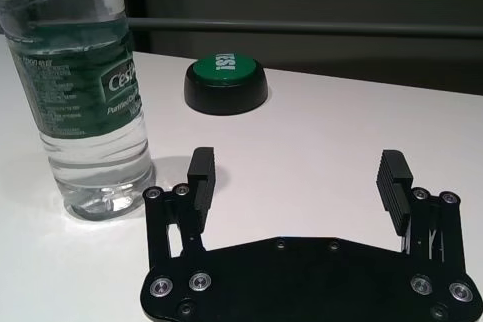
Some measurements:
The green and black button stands 0.039 meters high.
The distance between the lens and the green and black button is 0.372 meters.
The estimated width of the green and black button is 0.081 meters.
